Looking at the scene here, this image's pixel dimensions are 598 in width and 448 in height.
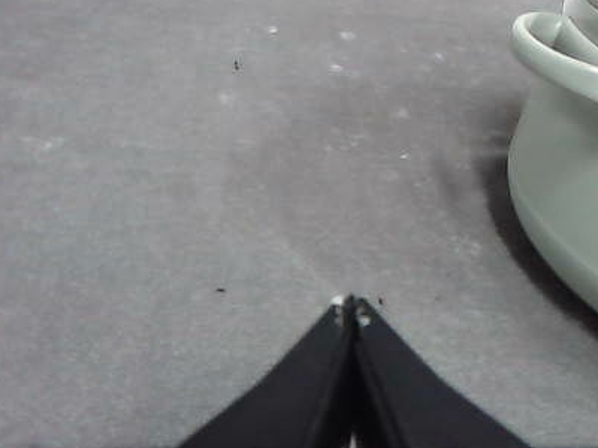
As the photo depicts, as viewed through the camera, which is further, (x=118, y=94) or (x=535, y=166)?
(x=118, y=94)

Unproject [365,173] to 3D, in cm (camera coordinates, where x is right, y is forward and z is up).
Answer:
(3.9, 39.8, 3.0)

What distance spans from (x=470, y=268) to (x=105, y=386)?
177 mm

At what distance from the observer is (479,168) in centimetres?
41.5

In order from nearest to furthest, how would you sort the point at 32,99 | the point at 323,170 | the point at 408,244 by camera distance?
the point at 408,244 → the point at 323,170 → the point at 32,99

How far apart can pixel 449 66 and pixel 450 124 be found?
0.104 m

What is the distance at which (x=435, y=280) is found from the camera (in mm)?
327

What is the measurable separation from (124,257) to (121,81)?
18.2 centimetres

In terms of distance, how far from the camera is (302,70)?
50.4 cm

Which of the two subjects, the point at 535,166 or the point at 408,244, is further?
the point at 408,244

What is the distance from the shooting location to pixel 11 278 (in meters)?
0.304

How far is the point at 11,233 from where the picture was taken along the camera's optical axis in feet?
1.070

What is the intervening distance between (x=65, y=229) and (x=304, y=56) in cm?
26.3

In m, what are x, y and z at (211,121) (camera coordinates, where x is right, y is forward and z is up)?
(-0.055, 0.429, 0.065)

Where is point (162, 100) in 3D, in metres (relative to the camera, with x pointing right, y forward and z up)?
(-0.088, 0.444, 0.080)

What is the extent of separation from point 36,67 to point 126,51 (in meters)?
0.064

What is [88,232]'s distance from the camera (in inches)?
13.07

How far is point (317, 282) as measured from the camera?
0.318 metres

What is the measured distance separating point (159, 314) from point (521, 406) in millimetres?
153

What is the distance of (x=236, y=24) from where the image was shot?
56.4 cm

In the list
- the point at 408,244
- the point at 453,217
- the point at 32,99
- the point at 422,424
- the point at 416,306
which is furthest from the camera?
the point at 32,99

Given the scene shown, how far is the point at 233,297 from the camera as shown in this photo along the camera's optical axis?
12.02 inches
